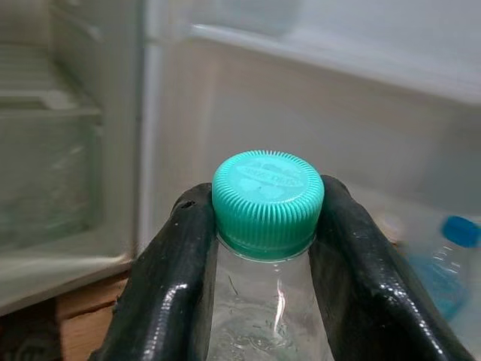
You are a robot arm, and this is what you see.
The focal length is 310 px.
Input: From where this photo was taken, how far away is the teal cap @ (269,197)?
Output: About 7.7 centimeters from the camera.
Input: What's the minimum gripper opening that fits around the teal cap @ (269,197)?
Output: Approximately 2.9 centimeters.
